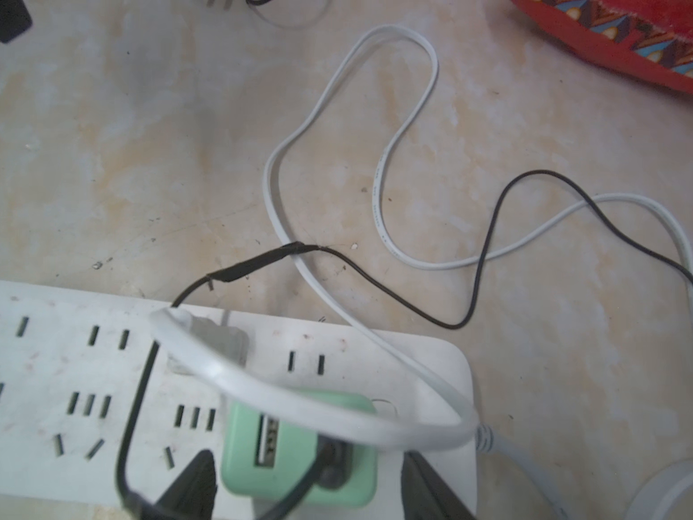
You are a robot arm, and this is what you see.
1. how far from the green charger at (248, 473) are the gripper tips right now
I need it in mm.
around 29 mm
